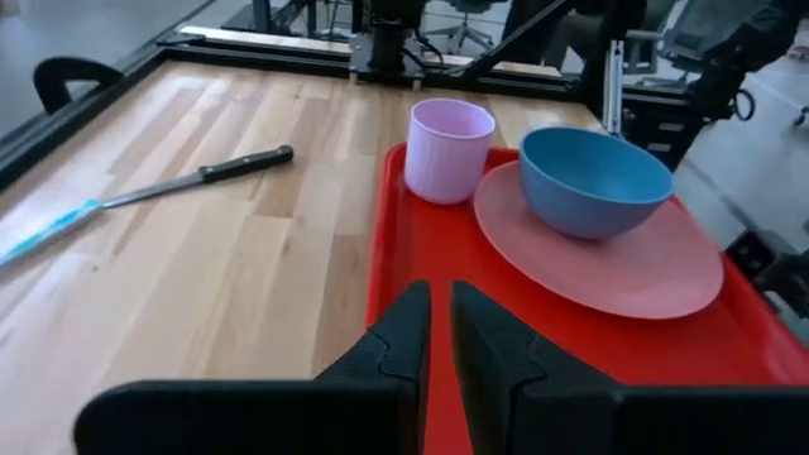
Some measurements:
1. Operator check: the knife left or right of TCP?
left
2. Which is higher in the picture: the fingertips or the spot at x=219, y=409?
the fingertips
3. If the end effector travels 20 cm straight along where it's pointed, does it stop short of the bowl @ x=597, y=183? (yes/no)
yes
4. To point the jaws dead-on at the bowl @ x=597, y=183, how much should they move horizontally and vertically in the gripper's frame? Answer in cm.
right by 21.0 and down by 5.5
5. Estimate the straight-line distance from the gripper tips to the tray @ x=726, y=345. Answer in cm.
36.7
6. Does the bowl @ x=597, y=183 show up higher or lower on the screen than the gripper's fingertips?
higher
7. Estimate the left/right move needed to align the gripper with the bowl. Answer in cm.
right by 21.0
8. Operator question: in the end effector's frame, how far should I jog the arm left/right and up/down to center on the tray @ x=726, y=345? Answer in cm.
right by 26.5 and down by 15.7
